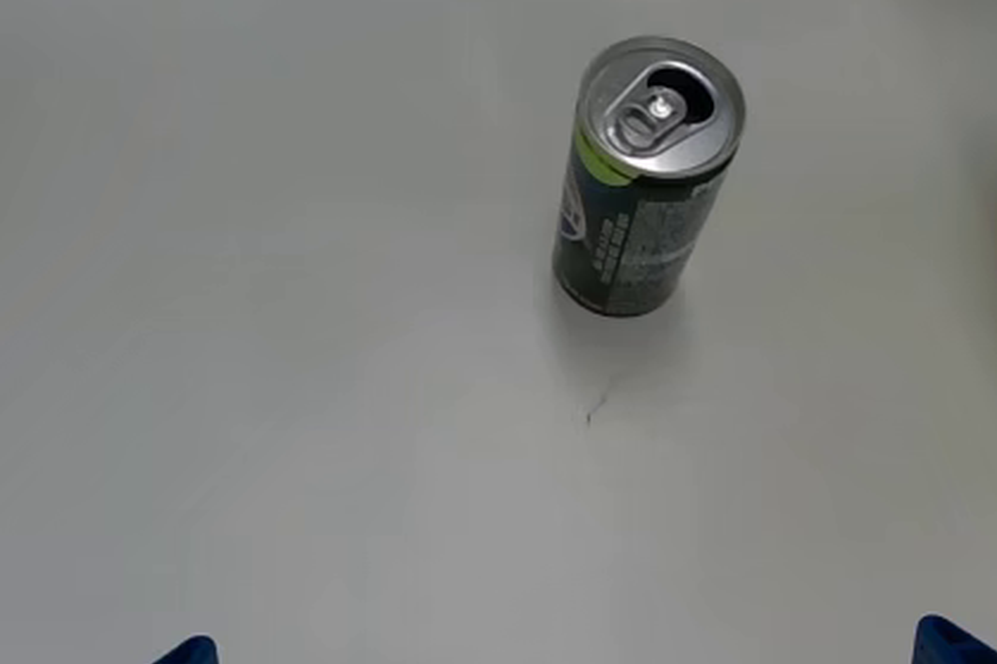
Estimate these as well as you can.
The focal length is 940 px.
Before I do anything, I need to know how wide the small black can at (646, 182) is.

4.7 cm

